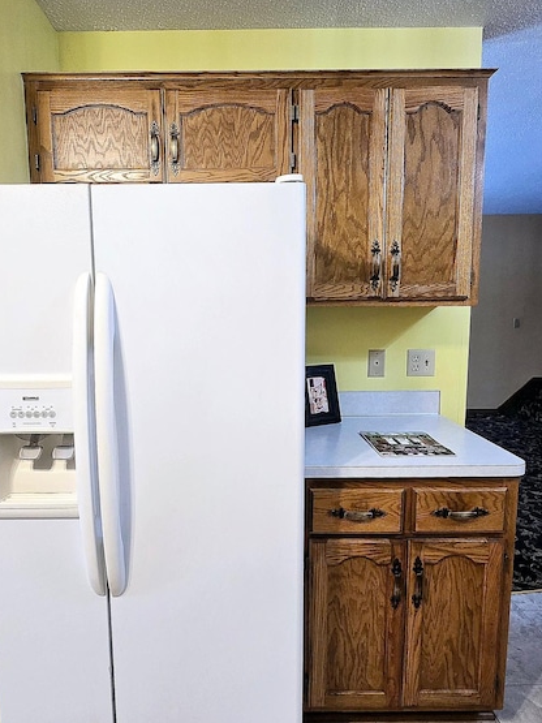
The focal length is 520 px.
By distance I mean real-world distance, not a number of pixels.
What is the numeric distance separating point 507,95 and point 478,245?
1475mm

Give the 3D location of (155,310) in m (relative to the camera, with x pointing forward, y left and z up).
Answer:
(1.42, 0.32, 0.14)

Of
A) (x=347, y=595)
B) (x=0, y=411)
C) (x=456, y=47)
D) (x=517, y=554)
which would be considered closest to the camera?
(x=0, y=411)

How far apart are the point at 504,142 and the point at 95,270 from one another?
3.56m

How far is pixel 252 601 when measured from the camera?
1.56 metres

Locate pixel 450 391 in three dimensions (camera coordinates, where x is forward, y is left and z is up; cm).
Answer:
(240, -80, -13)

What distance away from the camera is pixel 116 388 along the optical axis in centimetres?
142

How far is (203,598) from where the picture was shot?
1542 mm

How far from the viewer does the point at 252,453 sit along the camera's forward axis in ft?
4.92

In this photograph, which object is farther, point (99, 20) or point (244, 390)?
point (99, 20)

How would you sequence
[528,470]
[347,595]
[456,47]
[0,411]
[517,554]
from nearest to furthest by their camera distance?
[0,411], [347,595], [456,47], [517,554], [528,470]

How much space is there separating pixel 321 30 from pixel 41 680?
2583 mm

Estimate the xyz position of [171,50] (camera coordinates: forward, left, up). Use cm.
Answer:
(216, 42, 132)

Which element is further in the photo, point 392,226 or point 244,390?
point 392,226

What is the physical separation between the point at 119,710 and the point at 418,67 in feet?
8.58

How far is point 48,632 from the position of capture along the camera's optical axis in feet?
5.01

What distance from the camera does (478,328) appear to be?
7407 mm

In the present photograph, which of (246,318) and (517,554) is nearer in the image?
(246,318)

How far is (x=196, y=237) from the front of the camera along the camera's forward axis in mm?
1405

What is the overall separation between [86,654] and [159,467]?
2.04 feet

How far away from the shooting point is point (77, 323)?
1.36m

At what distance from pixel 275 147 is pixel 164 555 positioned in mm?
1456

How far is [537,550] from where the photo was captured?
3.26 metres
